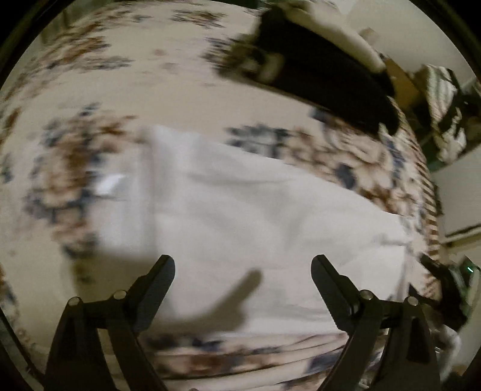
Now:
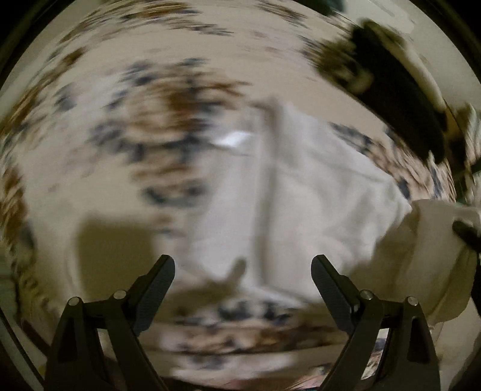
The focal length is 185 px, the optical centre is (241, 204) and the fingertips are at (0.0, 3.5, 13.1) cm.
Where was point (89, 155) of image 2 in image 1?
[25, 223]
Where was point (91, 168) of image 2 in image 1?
[29, 234]
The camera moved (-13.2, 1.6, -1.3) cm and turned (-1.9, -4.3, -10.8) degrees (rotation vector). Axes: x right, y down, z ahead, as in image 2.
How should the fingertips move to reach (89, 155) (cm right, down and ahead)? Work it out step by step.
Same point in image 1: (25, 223)
Lens distortion: too large to triangulate
Depth by eye: about 14.7 cm
Right of the camera: about -16.8 cm
Down from the camera: about -5.3 cm
From the fingertips = (right, down, depth) - fingertips = (-16.8, -5.3, 14.7) - (0.0, 3.5, 13.1) = (-16.8, -8.8, 1.6) cm
Would the fingertips close on that exact spot? no
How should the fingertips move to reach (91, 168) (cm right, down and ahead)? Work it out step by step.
Same point in image 1: (29, 234)
Lens distortion: too large to triangulate
Depth by eye: about 14.5 cm
Right of the camera: about -16.0 cm
Down from the camera: about -3.7 cm
From the fingertips = (right, down, depth) - fingertips = (-16.0, -3.7, 14.5) - (0.0, 3.5, 13.1) = (-16.0, -7.2, 1.4) cm
Would the fingertips close on that exact spot? no
